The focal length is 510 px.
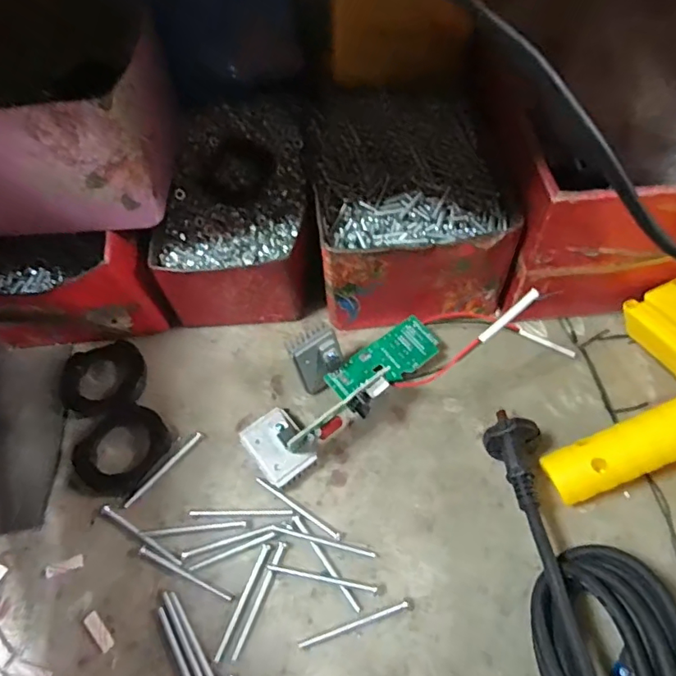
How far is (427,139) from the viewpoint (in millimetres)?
387

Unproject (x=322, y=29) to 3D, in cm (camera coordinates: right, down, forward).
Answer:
(-1.2, -23.3, 38.5)

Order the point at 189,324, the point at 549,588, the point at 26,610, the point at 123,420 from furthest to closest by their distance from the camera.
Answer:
the point at 189,324 → the point at 123,420 → the point at 26,610 → the point at 549,588

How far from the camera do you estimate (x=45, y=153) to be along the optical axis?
281 mm

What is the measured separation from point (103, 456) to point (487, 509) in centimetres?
24.7

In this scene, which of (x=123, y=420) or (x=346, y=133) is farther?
(x=346, y=133)

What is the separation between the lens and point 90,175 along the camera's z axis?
29.6 centimetres

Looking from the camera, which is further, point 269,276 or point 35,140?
point 269,276

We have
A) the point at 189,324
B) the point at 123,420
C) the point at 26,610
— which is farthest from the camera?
the point at 189,324

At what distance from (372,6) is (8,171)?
270 millimetres

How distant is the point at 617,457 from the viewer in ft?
0.94

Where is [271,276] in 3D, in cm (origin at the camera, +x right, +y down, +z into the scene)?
(-4.5, -4.1, 34.6)

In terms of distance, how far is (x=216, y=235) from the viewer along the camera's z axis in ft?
1.24

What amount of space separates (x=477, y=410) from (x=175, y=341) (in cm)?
22.5

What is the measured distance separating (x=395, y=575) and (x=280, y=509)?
0.08 m

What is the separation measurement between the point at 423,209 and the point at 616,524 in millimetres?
230

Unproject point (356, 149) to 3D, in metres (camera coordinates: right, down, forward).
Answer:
(0.015, -0.148, 0.402)

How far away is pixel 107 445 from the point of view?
0.34 metres

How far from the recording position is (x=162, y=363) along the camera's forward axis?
1.230 ft

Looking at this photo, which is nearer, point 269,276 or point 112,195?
point 112,195

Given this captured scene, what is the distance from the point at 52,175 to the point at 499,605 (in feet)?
1.15

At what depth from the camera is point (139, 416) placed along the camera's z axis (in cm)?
34.8

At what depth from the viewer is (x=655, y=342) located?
0.33 meters
